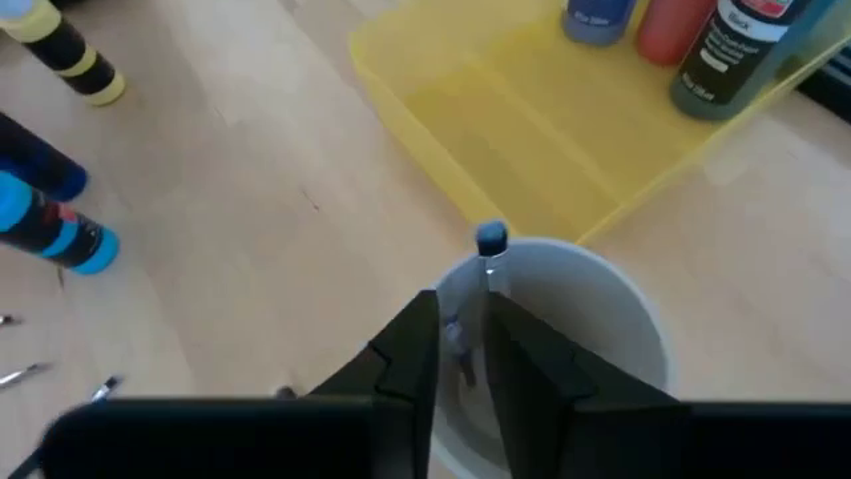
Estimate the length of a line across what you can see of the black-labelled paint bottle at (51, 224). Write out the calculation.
Actual span ≈ 3.1 cm
Edge pixels: (36, 253), (63, 204)
Span in the image = √((63 − 36)² + (253 − 204)²) = 56 px
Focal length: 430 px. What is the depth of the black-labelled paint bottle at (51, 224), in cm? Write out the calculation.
Distance from the camera = focal length × actual span ÷ span in the image = 430 × 3.1 ÷ 56 = 23.8 cm
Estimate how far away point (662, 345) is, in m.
0.132
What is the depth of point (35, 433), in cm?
24.6
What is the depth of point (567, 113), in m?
0.304
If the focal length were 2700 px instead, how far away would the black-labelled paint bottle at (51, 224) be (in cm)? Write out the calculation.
Distance from the camera = focal length × actual span ÷ span in the image = 2700 × 3.1 ÷ 56 = 149.5 cm
